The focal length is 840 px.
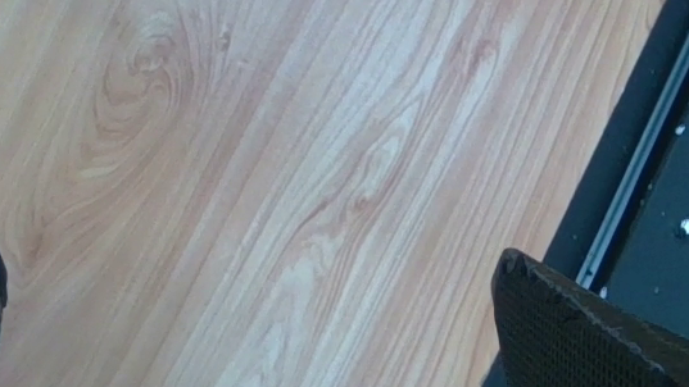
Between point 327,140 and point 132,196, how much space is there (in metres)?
0.073

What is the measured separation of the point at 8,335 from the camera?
0.280 m

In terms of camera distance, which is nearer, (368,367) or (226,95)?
(226,95)

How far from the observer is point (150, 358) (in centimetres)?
29.4

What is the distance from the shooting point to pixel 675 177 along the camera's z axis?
341mm

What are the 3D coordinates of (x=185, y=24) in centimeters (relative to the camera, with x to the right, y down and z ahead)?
(-5.7, -6.0, 28.8)

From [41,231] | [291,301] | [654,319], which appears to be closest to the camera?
[41,231]

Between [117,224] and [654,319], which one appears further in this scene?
[654,319]

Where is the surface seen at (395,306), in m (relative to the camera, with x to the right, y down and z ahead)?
(0.018, 0.042, 0.317)

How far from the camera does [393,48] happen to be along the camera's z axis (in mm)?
308

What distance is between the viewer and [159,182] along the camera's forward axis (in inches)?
11.41

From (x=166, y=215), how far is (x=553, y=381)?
0.639 ft

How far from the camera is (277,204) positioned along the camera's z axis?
30.2 cm

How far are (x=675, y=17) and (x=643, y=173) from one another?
62 millimetres

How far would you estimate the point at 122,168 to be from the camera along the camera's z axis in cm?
28.6

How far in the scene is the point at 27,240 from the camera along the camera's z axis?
0.916 ft

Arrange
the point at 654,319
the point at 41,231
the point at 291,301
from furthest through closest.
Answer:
the point at 654,319 → the point at 291,301 → the point at 41,231

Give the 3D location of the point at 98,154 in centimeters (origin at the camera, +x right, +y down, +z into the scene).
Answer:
(-8.6, -1.4, 28.3)

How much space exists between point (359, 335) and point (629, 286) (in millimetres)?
109

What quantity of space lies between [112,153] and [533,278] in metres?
0.191

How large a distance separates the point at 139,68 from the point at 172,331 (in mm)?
94

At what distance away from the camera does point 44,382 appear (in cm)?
28.5
